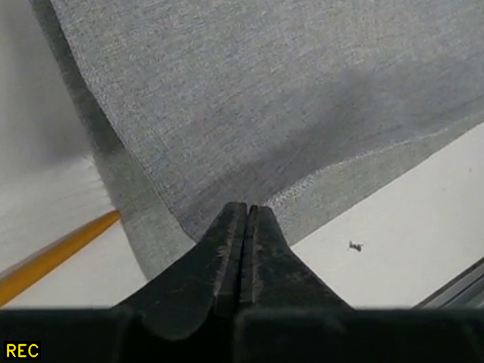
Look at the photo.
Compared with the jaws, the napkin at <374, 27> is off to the right.
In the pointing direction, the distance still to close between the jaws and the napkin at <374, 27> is 15.3 centimetres.
